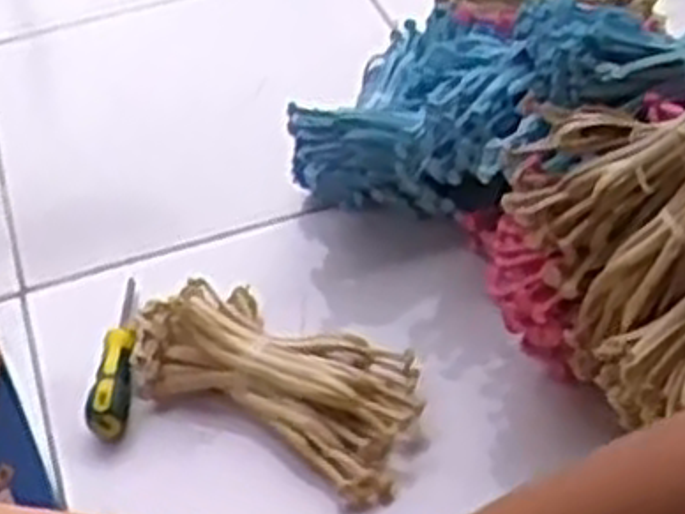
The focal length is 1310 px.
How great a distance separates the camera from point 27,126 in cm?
153.9

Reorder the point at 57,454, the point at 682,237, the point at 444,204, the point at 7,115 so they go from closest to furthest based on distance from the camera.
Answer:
1. the point at 682,237
2. the point at 57,454
3. the point at 444,204
4. the point at 7,115

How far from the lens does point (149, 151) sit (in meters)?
1.497

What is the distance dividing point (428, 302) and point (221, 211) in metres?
0.536

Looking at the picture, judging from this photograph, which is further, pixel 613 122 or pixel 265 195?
pixel 265 195

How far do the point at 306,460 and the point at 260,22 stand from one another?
583 millimetres

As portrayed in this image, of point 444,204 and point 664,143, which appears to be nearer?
point 664,143

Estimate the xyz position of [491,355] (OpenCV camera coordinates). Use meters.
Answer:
(0.117, 0.077, 1.027)

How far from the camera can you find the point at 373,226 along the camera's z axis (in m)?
1.039

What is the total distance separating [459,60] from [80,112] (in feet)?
2.085

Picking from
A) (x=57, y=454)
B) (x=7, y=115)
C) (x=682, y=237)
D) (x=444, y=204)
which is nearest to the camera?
(x=682, y=237)

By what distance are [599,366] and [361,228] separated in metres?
0.293

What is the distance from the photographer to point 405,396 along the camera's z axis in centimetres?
88.1

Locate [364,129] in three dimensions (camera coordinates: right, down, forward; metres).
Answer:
(0.016, -0.092, 0.951)

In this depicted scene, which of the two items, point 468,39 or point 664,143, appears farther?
point 468,39

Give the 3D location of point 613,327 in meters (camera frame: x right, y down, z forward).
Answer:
(0.167, 0.043, 0.806)

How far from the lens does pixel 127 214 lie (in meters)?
1.580

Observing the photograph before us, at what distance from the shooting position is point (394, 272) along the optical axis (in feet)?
3.422

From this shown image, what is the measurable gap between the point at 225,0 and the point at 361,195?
377 mm

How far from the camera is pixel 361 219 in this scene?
104.3 centimetres

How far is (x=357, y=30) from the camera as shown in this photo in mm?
1270

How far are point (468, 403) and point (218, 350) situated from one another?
251 mm

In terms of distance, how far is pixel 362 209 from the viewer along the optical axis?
1.039 m
